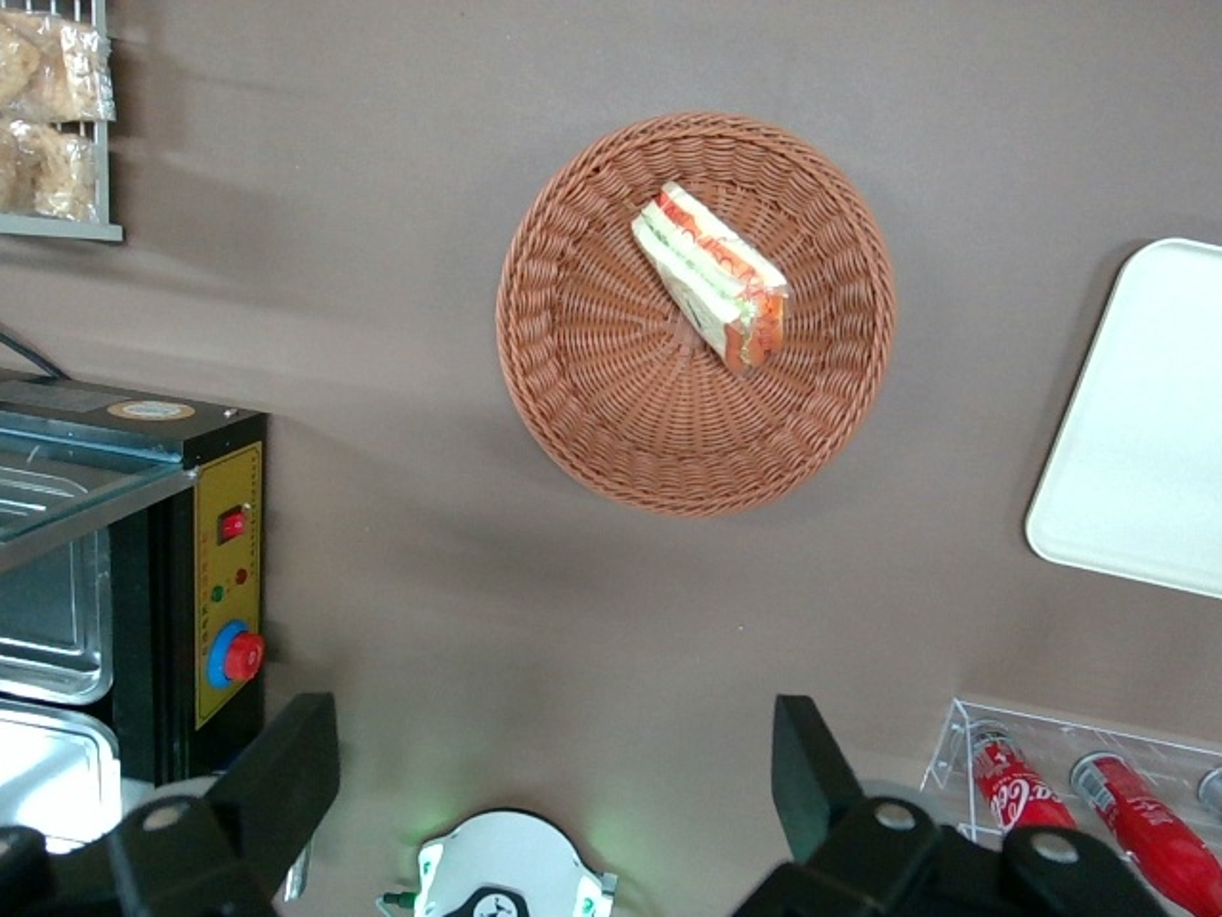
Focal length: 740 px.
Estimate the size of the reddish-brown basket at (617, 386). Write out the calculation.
Real size: about 29.1 cm
Opposite edges: (642, 507), (748, 119)
Size in pixels = sqrt((748 - 642)^2 + (507 - 119)^2) = 402 px
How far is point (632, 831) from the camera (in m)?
0.732
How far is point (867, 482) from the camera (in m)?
0.626
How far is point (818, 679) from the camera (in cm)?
67.5
